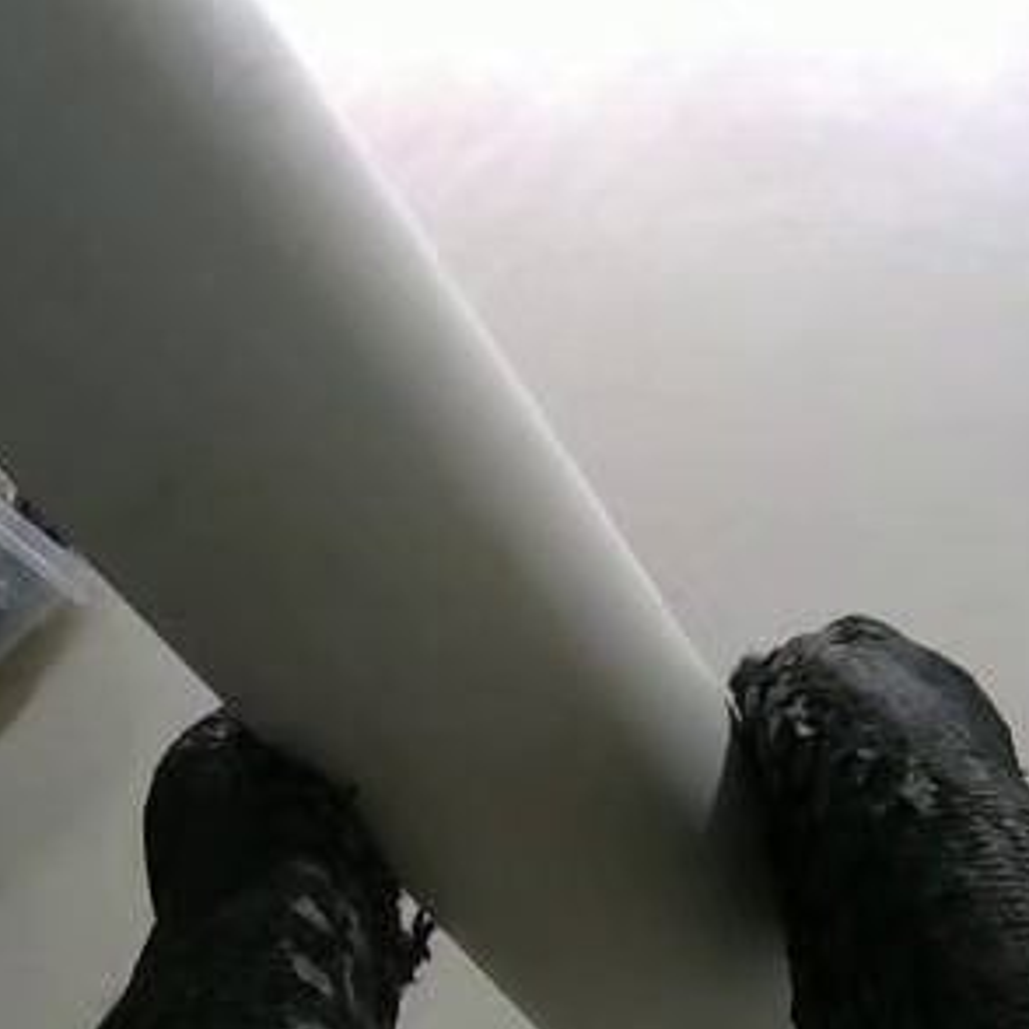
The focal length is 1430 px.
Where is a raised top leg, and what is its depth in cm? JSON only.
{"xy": [124, 355], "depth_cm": 7.2}
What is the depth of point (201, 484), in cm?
7.6
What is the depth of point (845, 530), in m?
0.474
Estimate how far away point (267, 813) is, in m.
0.080
